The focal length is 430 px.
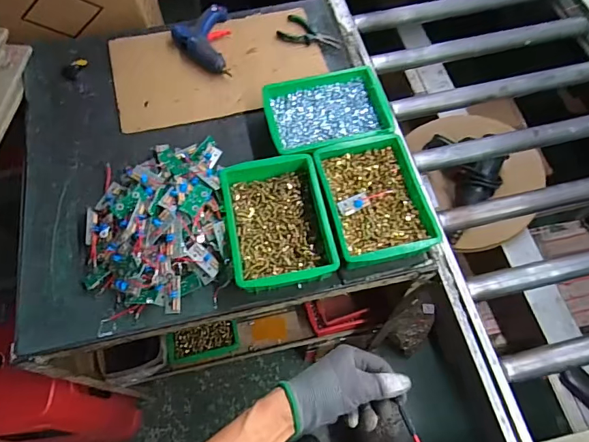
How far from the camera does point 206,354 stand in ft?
3.543

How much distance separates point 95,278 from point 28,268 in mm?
130

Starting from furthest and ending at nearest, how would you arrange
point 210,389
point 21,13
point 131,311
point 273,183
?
point 210,389, point 21,13, point 273,183, point 131,311

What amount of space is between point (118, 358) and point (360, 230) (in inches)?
25.70

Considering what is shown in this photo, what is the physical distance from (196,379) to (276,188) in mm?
864

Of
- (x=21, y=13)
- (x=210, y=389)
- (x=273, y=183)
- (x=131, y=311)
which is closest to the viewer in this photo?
(x=131, y=311)

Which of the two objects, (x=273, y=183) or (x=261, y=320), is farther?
(x=261, y=320)

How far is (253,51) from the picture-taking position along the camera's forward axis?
0.988 meters

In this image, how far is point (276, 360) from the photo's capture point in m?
1.426

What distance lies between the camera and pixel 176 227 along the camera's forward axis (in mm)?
752

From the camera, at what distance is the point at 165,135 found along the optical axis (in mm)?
921

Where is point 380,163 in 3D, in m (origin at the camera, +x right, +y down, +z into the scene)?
(0.168, -0.113, 0.841)

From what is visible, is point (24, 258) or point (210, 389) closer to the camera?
point (24, 258)

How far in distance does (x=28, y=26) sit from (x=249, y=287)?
2.944 ft

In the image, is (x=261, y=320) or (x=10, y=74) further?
(x=261, y=320)

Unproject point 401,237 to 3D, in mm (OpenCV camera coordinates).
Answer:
(194, 29, 779)

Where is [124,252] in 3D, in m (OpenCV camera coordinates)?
(-0.304, 0.057, 0.751)

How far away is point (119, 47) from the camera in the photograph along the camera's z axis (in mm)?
1001

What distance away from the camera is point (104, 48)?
1.003m

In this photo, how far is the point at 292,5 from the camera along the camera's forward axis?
1.072 meters

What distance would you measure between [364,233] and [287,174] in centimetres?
19.1

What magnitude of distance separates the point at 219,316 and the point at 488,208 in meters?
0.579

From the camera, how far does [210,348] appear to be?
3.564 ft
